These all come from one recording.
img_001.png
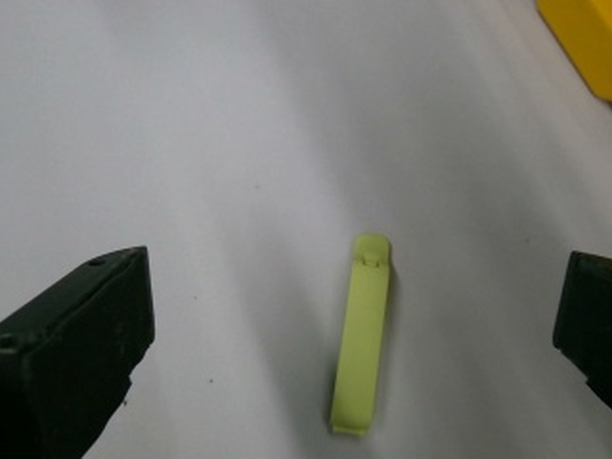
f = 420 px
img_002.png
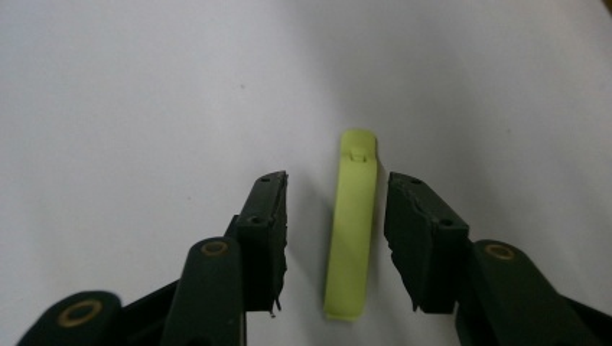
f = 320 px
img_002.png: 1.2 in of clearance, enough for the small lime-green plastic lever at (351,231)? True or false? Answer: true
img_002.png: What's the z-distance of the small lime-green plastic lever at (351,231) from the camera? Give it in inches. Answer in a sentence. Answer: Judging by eye, the small lime-green plastic lever at (351,231) is 4.2 in from the camera.
